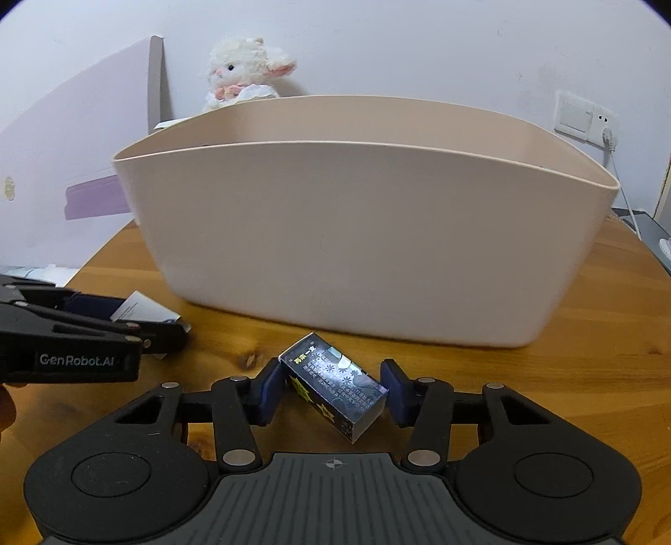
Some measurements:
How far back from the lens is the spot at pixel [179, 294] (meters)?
0.20m

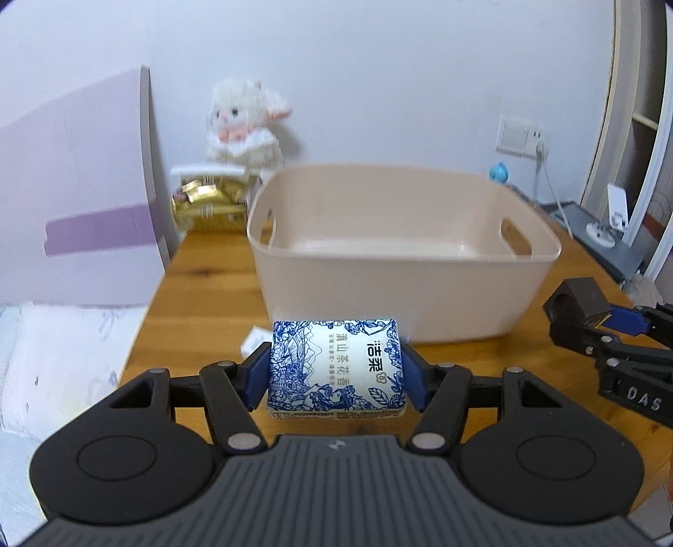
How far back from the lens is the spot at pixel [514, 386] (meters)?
0.08m

